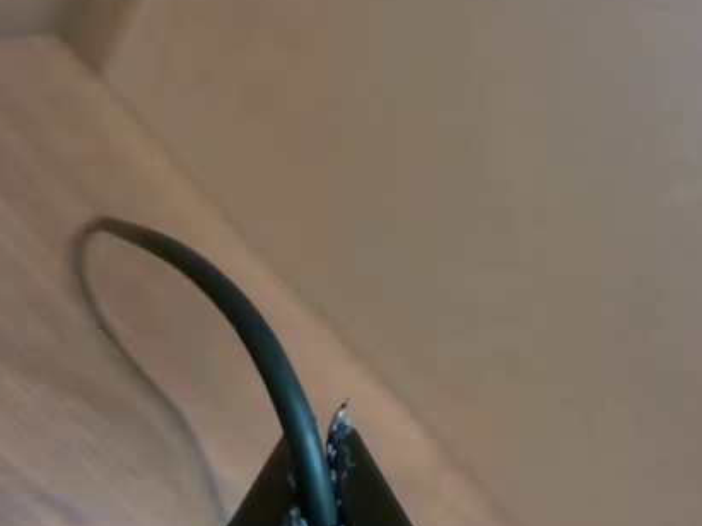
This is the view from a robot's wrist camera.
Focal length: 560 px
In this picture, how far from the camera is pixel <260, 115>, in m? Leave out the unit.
0.446
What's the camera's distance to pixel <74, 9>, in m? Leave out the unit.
0.474
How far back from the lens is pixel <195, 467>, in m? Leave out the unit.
0.350
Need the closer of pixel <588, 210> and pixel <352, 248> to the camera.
pixel <588, 210>
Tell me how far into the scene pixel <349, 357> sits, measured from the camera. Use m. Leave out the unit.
0.498
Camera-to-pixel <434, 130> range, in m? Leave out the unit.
0.400
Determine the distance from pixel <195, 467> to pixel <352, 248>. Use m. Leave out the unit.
0.208
